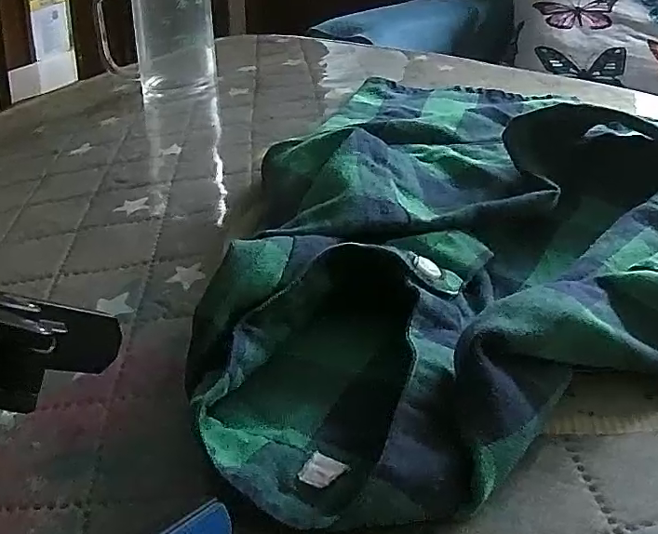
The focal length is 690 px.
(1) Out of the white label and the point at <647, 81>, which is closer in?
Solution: The white label.
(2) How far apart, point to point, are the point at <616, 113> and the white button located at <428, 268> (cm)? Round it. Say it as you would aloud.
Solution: Nineteen centimetres.
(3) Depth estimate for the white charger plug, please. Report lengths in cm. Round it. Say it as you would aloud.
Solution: Not in view.
